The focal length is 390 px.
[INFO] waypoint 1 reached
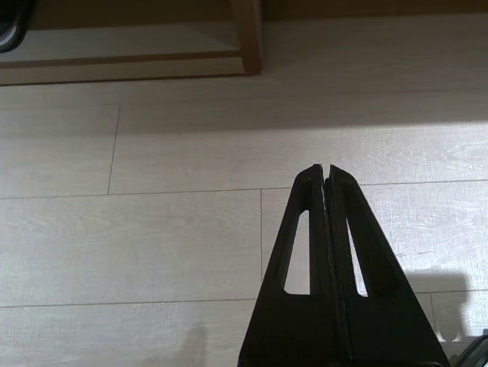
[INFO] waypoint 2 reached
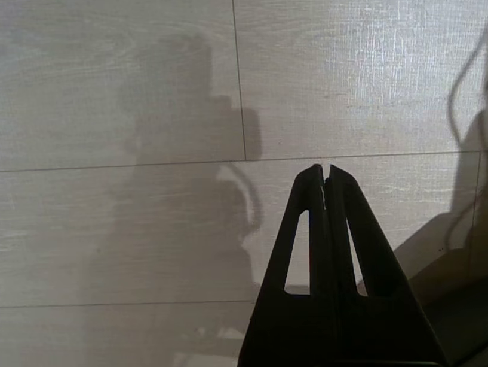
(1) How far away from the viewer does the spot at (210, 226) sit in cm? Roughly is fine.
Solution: I'd say 51 cm.
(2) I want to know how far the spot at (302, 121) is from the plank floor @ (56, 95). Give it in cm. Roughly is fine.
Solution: Around 29 cm.
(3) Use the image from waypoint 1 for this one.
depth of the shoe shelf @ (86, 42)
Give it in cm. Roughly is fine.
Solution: Looks like 80 cm.
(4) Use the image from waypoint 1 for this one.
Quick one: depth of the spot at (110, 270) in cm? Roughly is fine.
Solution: The depth is 71 cm.
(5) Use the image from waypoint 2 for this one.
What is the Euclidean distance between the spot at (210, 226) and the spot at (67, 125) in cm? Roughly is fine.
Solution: The distance is about 21 cm.
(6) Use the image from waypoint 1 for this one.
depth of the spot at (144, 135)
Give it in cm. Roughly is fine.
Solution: Depth: 80 cm.
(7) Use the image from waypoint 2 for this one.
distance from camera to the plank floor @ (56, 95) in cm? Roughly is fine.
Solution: It's about 49 cm away.
